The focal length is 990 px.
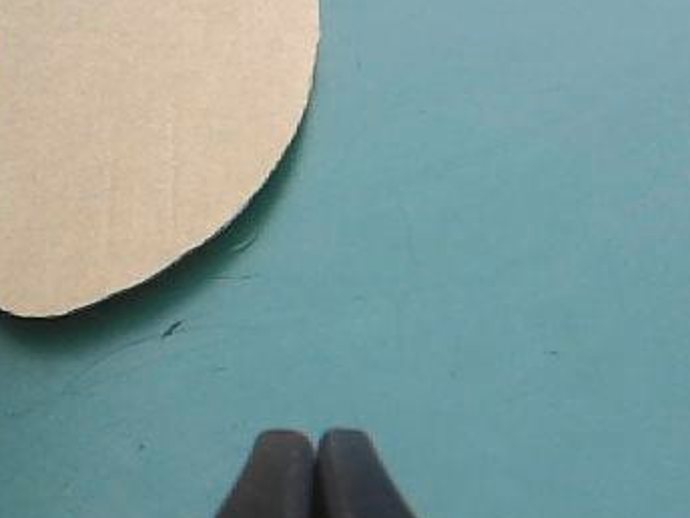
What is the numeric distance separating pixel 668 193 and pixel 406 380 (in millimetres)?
98

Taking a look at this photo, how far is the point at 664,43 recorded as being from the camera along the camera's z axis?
1.031 ft

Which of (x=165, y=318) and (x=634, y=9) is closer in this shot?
(x=165, y=318)

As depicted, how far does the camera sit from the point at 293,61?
0.294 meters

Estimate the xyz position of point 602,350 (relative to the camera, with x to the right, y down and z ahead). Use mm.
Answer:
(68, 24, 267)

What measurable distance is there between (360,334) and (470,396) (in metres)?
0.032

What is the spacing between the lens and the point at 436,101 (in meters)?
0.295

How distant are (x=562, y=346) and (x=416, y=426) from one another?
0.046 m

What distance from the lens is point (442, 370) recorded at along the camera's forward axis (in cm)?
25.9

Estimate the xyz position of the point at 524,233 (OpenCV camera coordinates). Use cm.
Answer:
(5.0, -0.7, 27.9)

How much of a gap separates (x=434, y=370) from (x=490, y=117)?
3.23 inches

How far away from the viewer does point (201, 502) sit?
238mm

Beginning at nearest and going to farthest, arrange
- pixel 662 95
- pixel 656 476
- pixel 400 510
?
pixel 400 510 < pixel 656 476 < pixel 662 95

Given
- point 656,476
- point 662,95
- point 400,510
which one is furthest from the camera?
point 662,95

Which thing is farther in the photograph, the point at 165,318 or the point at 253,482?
the point at 165,318

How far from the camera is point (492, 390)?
10.19 inches

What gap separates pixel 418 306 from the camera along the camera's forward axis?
10.49 inches

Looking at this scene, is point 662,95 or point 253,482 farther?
point 662,95

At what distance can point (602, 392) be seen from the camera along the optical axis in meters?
0.262

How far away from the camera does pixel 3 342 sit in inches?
9.79

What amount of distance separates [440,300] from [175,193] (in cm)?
7.8

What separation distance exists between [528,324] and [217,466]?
0.090 meters

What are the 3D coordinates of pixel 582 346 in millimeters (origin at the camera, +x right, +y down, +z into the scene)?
(63, 23, 267)
